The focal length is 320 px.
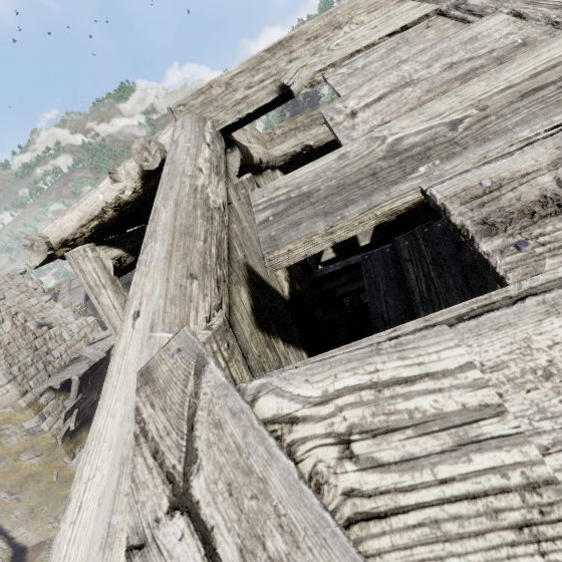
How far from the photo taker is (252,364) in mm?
1974

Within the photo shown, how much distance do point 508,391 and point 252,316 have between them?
171cm

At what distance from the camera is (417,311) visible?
239 cm

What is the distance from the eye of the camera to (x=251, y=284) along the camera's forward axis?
2.55 m

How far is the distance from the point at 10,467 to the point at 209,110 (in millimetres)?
17794

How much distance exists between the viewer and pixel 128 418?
1.09 m

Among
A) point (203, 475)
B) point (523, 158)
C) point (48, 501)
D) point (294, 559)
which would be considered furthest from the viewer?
point (48, 501)

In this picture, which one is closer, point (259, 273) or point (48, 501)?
point (259, 273)

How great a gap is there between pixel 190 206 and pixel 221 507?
1.70 meters

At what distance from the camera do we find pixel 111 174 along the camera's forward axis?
364 cm

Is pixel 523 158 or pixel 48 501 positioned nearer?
pixel 523 158

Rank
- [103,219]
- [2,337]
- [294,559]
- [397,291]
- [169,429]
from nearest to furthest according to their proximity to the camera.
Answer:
1. [294,559]
2. [169,429]
3. [397,291]
4. [103,219]
5. [2,337]

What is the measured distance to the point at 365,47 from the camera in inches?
96.1

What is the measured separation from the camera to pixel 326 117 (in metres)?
2.05

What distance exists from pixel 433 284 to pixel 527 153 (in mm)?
1354

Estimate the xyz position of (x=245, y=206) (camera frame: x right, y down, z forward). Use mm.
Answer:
(-369, -792, 3380)

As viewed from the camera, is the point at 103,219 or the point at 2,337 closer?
the point at 103,219

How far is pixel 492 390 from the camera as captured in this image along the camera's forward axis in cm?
77

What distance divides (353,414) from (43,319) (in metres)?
21.8

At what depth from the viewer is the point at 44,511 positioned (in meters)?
14.8

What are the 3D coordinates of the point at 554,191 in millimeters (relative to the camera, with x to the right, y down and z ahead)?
(936, -308, 1049)

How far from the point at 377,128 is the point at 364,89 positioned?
1.59ft

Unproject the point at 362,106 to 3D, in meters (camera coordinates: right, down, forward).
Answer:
(0.50, -1.06, 1.91)
